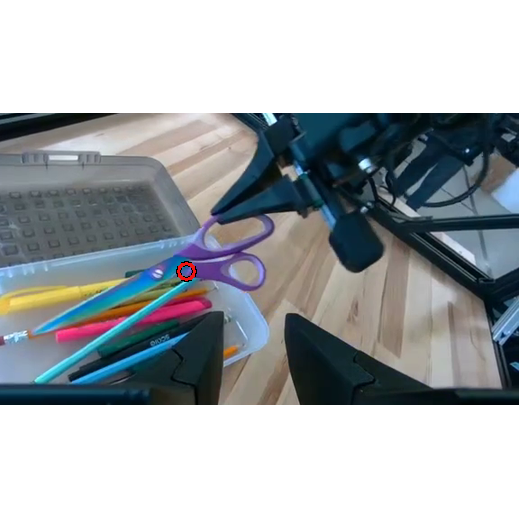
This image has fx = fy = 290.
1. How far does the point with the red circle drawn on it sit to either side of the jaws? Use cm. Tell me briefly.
Best guess: 4.8 centimeters left.
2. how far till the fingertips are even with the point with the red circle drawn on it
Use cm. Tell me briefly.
The point with the red circle drawn on it: 12.6 centimeters.
